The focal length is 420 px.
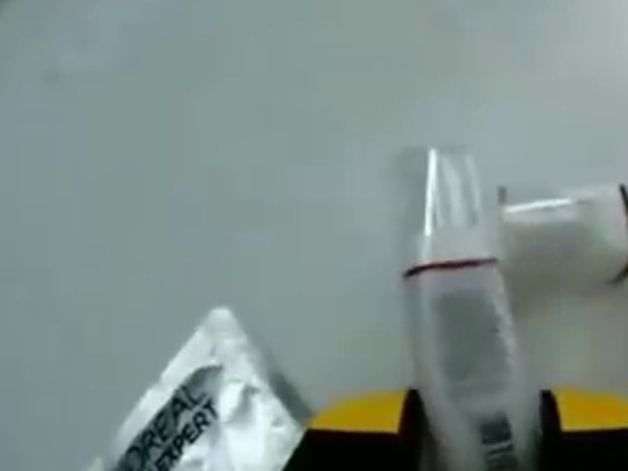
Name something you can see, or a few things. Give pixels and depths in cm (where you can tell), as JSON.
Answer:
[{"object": "slim clear-capped bottle", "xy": [462, 328]}, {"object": "big round white table", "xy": [227, 60], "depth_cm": 21.6}]

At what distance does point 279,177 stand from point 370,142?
0.131 feet

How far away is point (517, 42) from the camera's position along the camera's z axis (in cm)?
17.0

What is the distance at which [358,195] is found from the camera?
158 mm

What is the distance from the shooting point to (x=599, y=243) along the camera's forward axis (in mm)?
101

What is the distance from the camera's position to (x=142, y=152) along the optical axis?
0.205 m

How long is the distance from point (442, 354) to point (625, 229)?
0.065 m

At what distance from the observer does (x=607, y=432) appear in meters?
0.068

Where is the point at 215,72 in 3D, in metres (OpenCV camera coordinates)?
(-0.058, -0.084, 0.214)

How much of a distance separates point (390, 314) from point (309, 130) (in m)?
0.086

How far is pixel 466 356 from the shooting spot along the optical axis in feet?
0.329

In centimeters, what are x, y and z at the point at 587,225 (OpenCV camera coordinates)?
(7.8, -0.2, 10.3)

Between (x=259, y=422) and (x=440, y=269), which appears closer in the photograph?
(x=440, y=269)

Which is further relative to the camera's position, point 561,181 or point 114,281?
point 114,281

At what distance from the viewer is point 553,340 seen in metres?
0.117

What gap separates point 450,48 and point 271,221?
114 mm

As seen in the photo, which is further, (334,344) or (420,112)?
(420,112)

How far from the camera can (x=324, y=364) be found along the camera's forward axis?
0.449 feet
